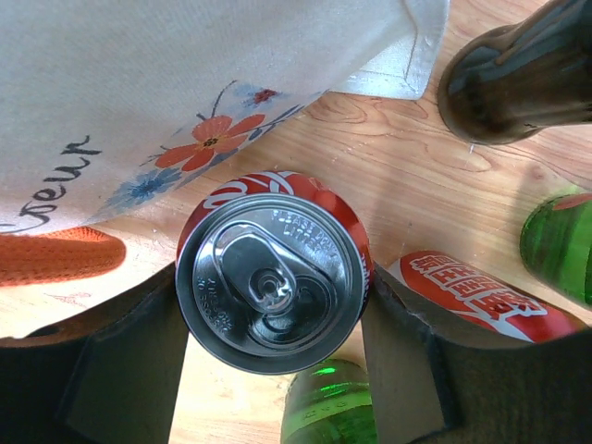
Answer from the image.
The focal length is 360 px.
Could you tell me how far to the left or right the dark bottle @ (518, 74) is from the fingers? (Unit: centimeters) right: 10.1
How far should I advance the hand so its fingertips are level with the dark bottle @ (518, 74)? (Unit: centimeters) 6.2
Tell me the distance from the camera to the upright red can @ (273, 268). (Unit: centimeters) 10.7
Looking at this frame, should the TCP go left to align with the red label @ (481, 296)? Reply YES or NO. NO
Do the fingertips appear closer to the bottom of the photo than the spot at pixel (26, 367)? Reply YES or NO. NO
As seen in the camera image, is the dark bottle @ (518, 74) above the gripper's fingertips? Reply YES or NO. YES
